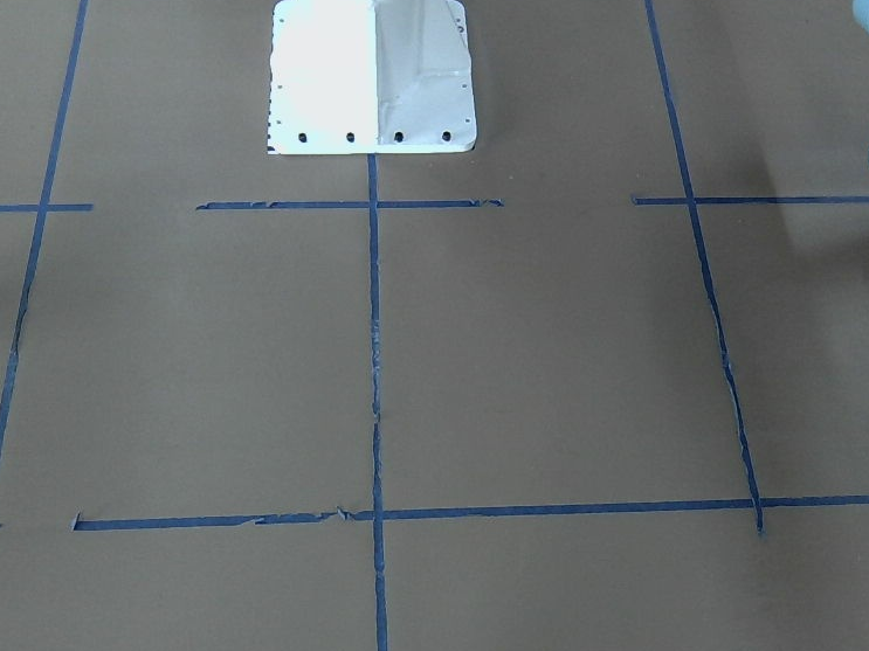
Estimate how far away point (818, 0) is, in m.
1.186
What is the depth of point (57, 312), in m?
0.918
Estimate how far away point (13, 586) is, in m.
0.789
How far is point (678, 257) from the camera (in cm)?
98.4
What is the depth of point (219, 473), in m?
0.845
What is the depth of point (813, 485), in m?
0.869
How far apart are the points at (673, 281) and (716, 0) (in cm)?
50.7
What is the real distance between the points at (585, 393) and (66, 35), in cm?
83.5
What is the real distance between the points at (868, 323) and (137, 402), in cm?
84.2
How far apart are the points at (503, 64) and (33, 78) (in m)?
0.618
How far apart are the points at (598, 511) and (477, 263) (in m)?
0.330
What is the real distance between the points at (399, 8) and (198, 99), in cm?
30.0
